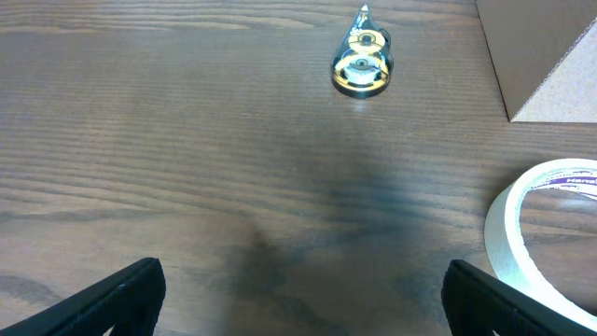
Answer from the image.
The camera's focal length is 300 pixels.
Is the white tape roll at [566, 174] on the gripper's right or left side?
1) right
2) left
1)
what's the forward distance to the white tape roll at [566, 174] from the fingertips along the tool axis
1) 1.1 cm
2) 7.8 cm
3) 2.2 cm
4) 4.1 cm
2)
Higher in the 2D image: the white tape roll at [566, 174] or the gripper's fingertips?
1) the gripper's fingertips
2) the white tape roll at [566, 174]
2)
